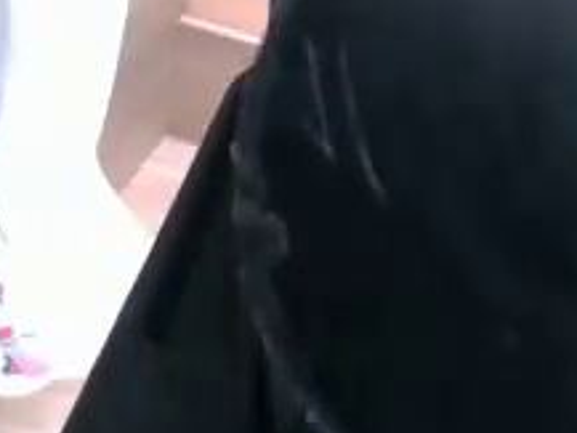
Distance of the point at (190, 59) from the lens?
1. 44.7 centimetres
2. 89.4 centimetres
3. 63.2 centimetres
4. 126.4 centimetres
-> 2.
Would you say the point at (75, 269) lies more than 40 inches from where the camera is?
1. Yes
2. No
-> 2.
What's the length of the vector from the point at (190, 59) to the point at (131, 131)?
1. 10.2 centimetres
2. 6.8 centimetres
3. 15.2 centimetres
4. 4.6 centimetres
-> 1.
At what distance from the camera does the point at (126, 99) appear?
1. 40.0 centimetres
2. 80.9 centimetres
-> 2.
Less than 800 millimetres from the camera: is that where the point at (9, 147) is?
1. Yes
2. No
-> 1.
